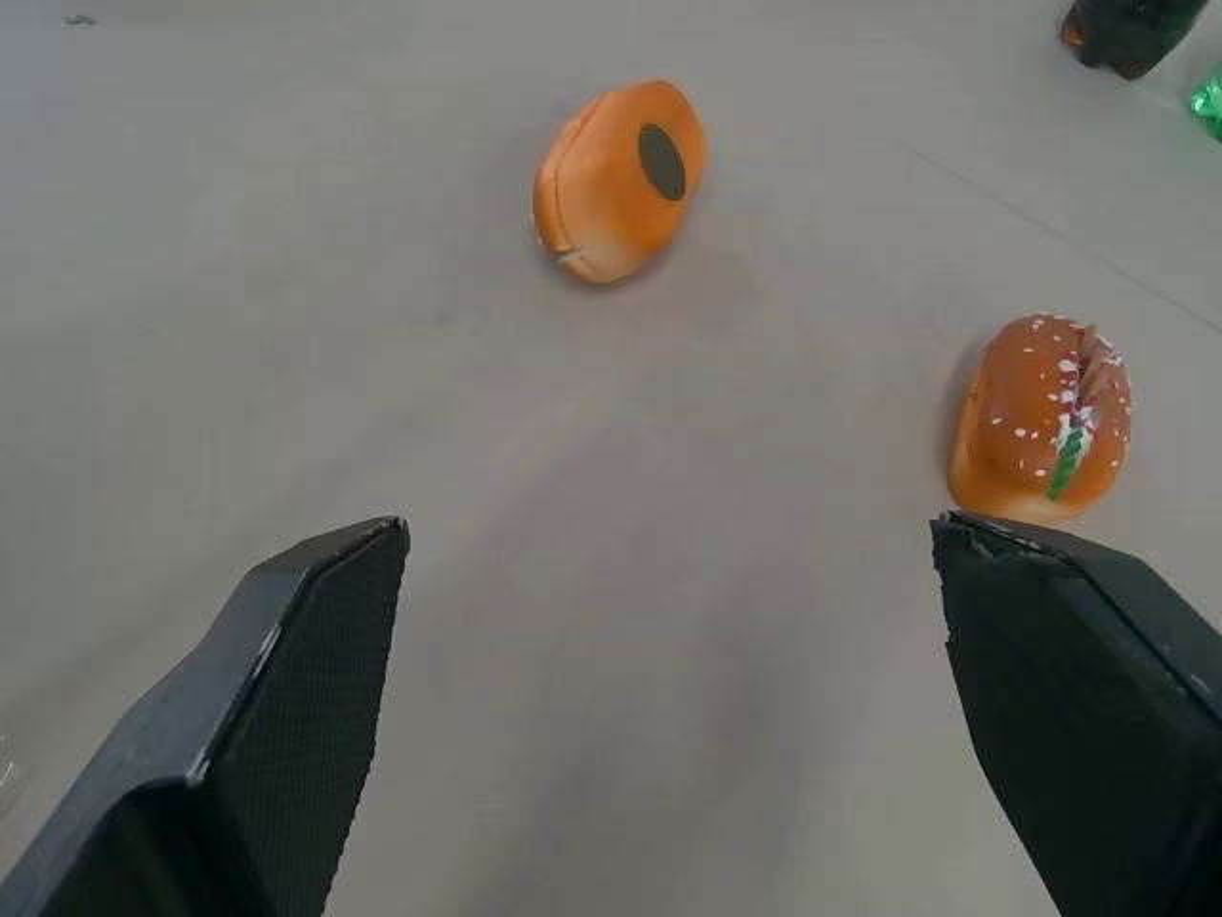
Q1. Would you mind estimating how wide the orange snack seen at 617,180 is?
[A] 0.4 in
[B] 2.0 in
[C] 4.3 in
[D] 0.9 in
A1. B

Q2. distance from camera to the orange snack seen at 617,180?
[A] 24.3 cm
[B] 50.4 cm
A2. A

